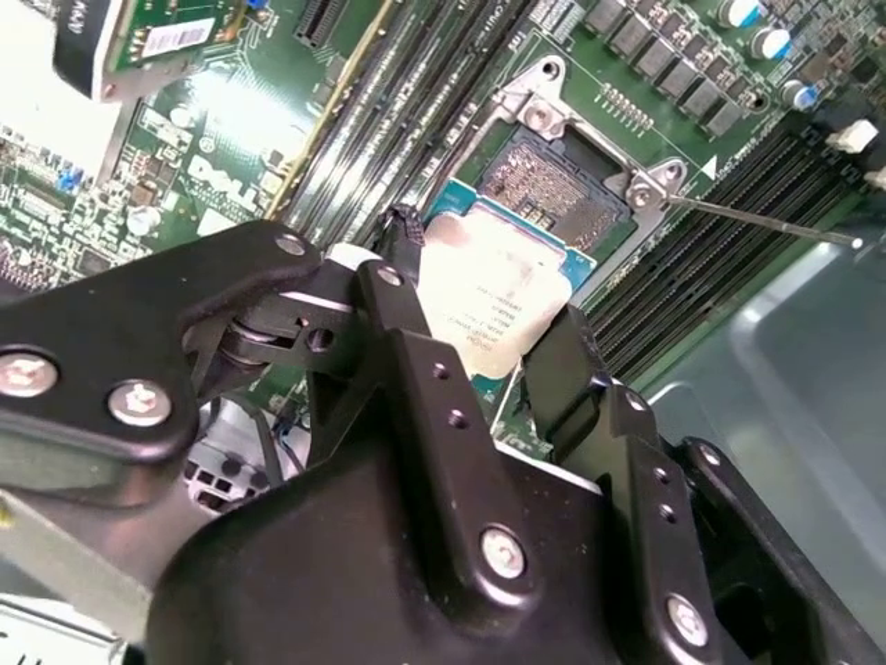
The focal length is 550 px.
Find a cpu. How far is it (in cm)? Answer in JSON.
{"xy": [492, 284], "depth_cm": 14.8}
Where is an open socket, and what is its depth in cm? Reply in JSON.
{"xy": [554, 172], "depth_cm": 19.0}
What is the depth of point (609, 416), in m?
0.117
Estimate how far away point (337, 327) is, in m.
0.107
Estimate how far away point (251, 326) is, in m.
0.102
